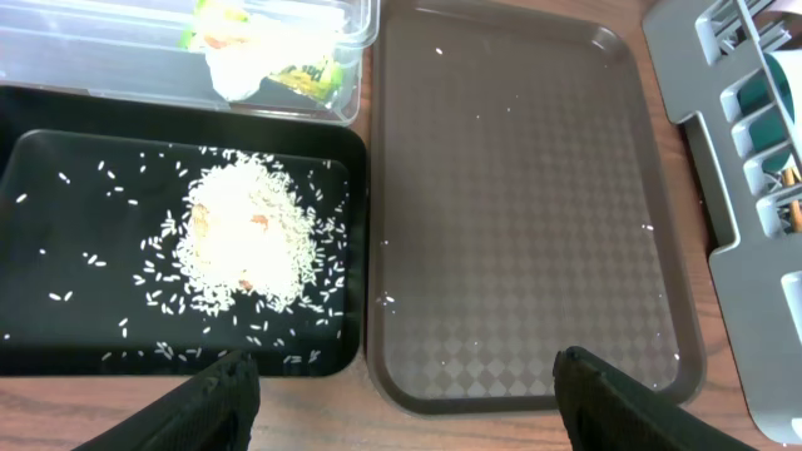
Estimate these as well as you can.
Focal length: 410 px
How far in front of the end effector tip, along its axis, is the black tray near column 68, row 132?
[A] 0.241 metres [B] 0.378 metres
[A] 0.241 metres
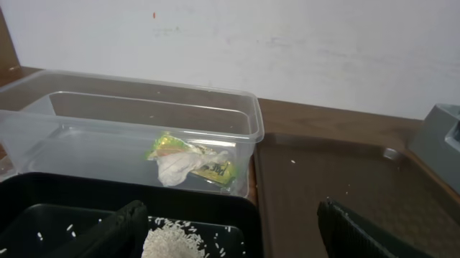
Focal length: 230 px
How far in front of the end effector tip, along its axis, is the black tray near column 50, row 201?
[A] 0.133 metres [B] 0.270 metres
[A] 0.133 metres
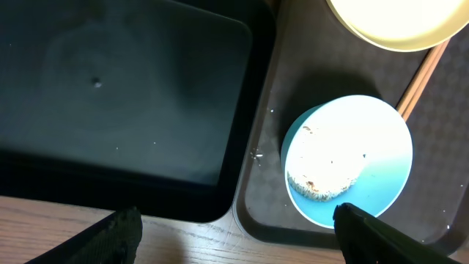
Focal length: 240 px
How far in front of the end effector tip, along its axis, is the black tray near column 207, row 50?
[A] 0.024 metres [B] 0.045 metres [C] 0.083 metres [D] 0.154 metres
[D] 0.154 metres
